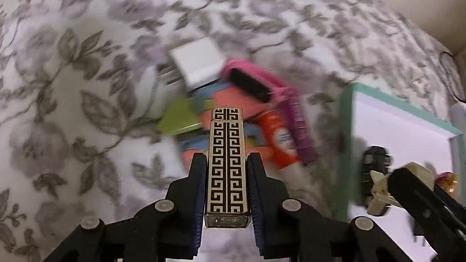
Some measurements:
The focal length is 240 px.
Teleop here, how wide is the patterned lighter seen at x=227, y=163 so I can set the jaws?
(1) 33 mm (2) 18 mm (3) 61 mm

(2) 18 mm

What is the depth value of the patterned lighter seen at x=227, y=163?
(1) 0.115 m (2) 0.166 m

(1) 0.115 m

